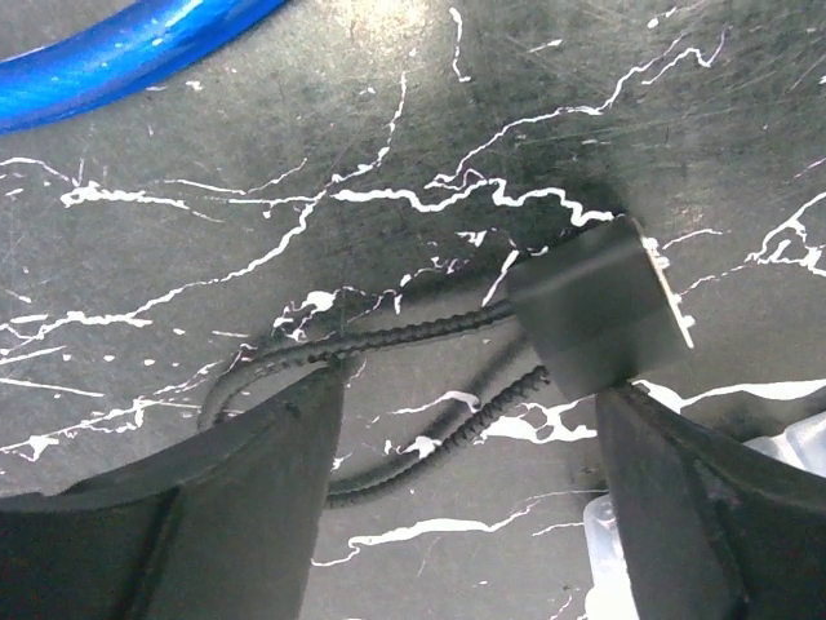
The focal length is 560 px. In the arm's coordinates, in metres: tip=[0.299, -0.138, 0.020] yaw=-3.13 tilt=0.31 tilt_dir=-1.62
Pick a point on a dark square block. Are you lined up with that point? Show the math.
Dark square block: pixel (599, 308)
Going straight down, the gripper lands at: (466, 375)
Error right in the image ≈ 0.029 m
Error up in the image ≈ 0.032 m
Image right, in the arm's axes = (cos(yaw), sin(yaw)) = (cos(-3.13), sin(-3.13)) = (-1.000, -0.012)
Image up, in the arm's axes = (-sin(yaw), cos(yaw)) = (0.012, -1.000)
Move = error right × image right + error up × image up = 0.029 × (-1.000, -0.012) + 0.032 × (0.012, -1.000) = (-0.029, -0.032) m
New position = tip + move = (0.299, -0.138) + (-0.029, -0.032) = (0.270, -0.170) m
Length of the move = √((-0.029)² + (-0.032)²) = 0.043 m
Lined up (within 0.02 m)? 0.043 ≥ 0.02, so no
